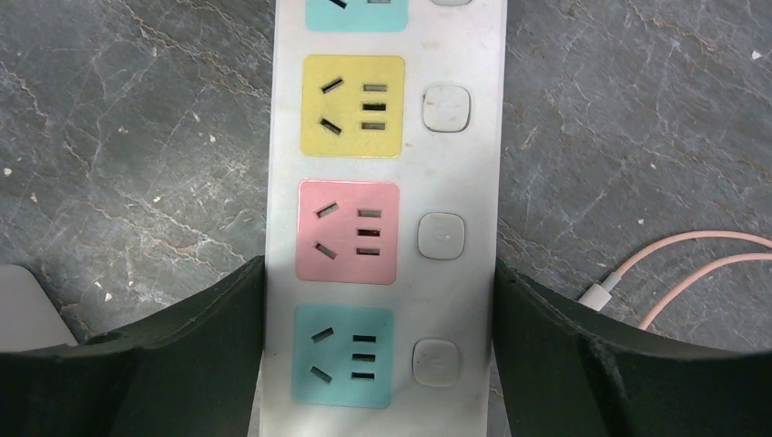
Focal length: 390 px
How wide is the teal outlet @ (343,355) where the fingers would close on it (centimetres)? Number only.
3.3
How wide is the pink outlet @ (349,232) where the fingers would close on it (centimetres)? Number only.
3.2
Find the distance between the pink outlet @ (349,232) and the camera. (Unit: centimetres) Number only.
12.9
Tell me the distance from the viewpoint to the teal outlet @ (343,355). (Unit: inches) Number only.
5.1
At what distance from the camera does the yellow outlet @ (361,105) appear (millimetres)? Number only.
127
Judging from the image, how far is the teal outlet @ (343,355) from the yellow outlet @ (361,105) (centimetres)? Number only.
8.2
